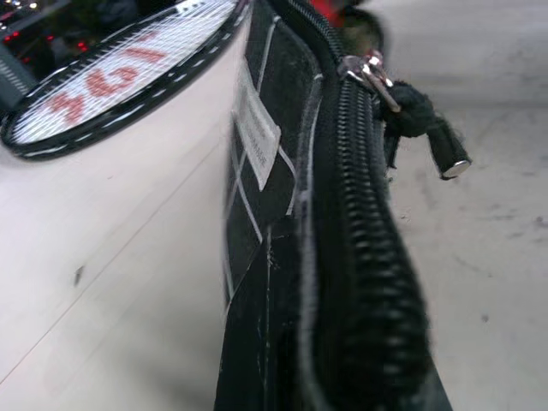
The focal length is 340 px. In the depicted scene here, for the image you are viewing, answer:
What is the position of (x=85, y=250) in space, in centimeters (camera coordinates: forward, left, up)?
(22.2, 12.5, -2.9)

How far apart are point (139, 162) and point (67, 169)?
0.088 m

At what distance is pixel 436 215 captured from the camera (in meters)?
0.154

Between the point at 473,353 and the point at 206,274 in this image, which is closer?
the point at 473,353

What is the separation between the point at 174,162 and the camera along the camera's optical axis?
0.850 feet

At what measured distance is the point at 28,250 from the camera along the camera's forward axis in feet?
0.797

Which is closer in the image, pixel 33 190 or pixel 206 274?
pixel 206 274

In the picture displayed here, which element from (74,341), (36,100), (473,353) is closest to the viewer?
(473,353)

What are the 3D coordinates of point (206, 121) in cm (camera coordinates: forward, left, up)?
(28.4, 5.6, 7.2)

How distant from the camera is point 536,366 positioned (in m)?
0.105

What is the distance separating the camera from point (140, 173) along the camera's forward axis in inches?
10.41

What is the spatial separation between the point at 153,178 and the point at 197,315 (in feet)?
0.426

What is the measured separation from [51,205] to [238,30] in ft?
0.908

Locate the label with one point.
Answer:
(255, 137)

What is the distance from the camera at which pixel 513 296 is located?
0.397 ft

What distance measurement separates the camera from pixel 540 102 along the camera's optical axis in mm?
179

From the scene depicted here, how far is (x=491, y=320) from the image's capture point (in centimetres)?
11.8

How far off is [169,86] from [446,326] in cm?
31.0
